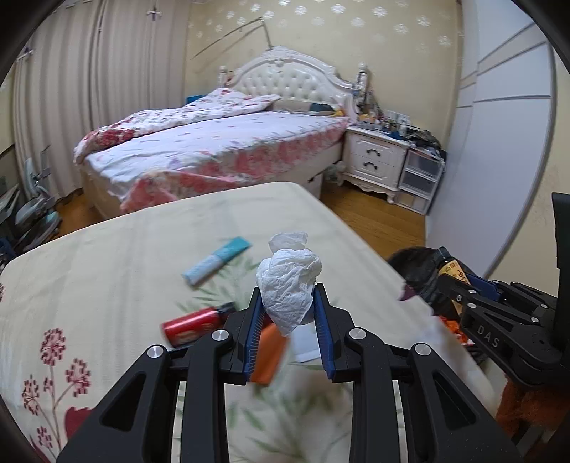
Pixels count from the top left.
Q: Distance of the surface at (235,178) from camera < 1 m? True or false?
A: true
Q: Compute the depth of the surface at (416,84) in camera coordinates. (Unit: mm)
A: 1374
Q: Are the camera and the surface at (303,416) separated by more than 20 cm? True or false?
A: false
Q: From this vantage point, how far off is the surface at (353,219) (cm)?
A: 150.2
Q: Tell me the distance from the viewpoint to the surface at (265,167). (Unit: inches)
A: 35.6
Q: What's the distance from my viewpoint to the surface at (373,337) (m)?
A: 0.073
